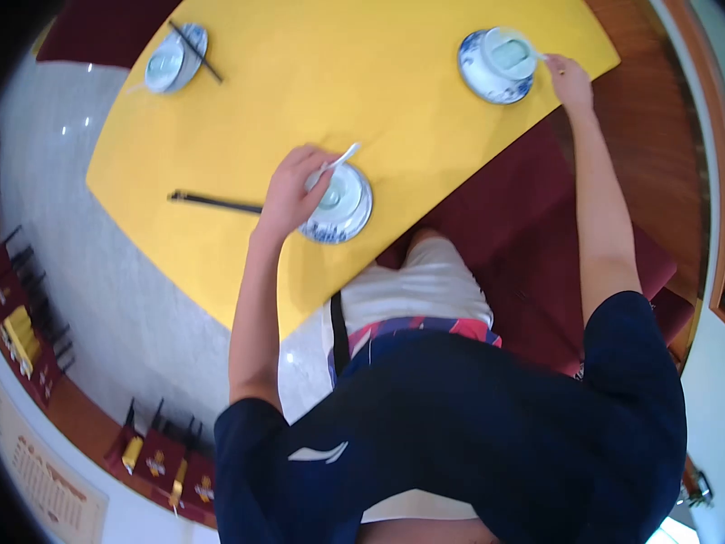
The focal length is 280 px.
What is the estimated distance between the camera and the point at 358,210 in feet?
1.709

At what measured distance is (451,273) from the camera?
0.647 metres

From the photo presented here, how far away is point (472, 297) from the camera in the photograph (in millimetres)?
599

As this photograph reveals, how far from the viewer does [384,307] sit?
0.566m

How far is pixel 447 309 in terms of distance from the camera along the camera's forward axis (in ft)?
1.813

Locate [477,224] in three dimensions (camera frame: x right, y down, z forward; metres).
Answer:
(0.373, -0.156, 0.846)

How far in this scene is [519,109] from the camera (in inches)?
16.96

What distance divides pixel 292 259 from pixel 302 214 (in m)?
0.239

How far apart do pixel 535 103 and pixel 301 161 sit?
49.5 centimetres

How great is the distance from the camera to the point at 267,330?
384 millimetres

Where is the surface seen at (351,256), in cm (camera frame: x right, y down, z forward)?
(-2.3, -3.2, 59.0)

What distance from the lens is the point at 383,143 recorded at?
47.7cm

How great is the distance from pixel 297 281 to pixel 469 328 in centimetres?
37.7

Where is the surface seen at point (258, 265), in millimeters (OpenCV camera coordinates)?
(-143, -10, 365)

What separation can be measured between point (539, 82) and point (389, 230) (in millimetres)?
479

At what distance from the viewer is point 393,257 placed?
84.1 cm

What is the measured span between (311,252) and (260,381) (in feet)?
0.974

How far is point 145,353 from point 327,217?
204.0 centimetres
